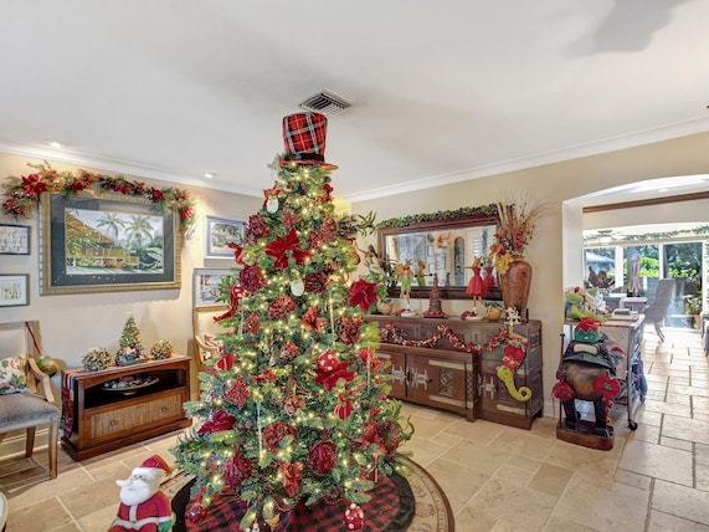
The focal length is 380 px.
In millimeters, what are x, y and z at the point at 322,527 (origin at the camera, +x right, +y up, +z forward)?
(-167, -1381, 1995)

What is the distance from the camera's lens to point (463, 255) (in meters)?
4.14

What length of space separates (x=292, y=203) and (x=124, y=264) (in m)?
2.55

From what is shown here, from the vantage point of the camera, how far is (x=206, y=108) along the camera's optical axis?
254cm

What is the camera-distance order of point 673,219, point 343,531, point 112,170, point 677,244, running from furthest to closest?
point 677,244, point 673,219, point 112,170, point 343,531

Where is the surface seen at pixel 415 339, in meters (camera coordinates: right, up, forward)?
(0.67, -0.80, 4.05)

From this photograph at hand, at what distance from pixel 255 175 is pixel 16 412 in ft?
9.25

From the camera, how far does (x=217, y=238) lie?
452 cm

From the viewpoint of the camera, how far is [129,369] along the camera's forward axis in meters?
3.35

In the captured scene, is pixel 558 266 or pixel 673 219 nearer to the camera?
pixel 558 266

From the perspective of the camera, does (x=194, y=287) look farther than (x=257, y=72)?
Yes

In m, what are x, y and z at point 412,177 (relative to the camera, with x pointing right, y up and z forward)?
(0.68, 1.02, 4.29)

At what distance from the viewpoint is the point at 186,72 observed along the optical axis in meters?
2.08

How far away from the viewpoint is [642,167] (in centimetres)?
303

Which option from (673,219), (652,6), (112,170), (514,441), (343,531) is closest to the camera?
(652,6)

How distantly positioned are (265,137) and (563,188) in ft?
8.93

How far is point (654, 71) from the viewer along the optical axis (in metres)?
2.06

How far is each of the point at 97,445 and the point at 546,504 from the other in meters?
3.36

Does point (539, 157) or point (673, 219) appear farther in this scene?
point (673, 219)

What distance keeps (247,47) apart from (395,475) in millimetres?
2648

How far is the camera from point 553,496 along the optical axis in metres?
2.30

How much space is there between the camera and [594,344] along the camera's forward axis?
3.07 metres

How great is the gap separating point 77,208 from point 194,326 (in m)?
1.59
